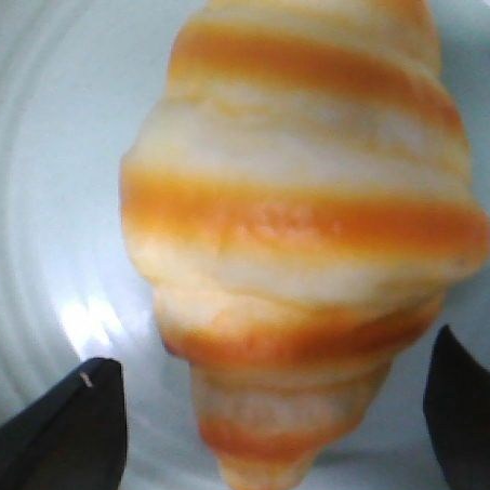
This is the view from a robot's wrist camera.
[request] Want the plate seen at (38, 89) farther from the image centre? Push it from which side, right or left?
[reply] right
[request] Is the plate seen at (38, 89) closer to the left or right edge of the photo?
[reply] left
